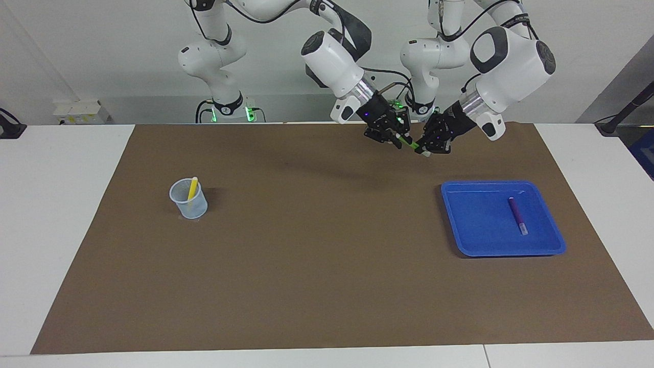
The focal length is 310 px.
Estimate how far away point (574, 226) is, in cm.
99.7
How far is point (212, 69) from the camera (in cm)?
112.5
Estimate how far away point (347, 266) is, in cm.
90.8
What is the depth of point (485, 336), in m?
0.800
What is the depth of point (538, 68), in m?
0.592
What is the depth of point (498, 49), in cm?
63.9
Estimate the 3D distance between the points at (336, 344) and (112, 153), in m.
1.010
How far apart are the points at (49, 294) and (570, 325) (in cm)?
139.0
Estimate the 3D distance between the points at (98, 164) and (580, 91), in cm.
261.4
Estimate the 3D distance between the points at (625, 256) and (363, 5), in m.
1.406
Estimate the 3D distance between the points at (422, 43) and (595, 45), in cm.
132.6
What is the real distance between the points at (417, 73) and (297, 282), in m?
0.873
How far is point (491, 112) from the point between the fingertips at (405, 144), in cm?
22.3
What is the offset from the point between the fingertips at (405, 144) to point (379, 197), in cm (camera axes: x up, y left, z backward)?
-15.1, 3.6, -20.6
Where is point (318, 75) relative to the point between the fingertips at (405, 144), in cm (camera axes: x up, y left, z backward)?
13.6, 22.9, 14.0
